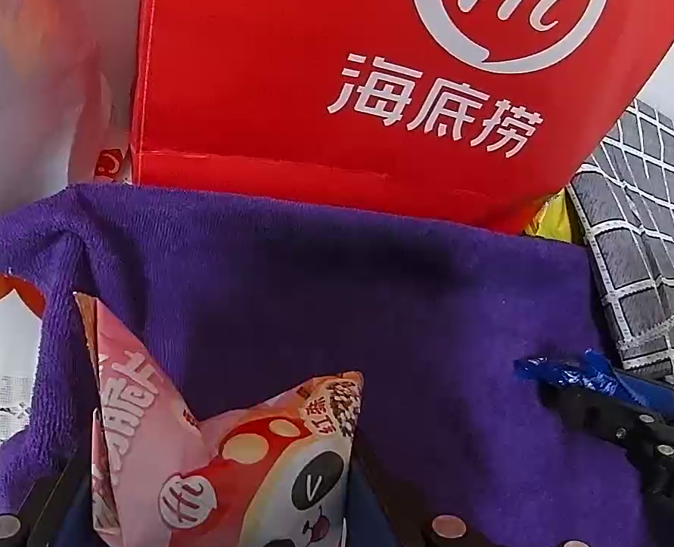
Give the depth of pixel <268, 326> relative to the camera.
Approx. 18.1 cm.

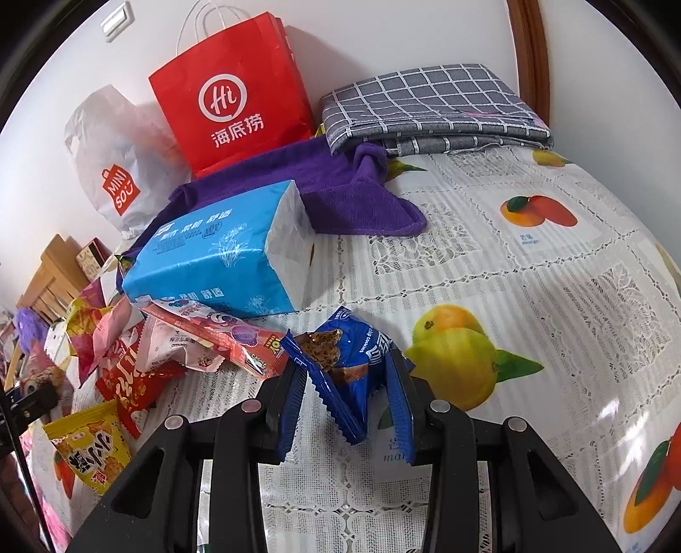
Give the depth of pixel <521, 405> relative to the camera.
Approx. 9.4 cm.

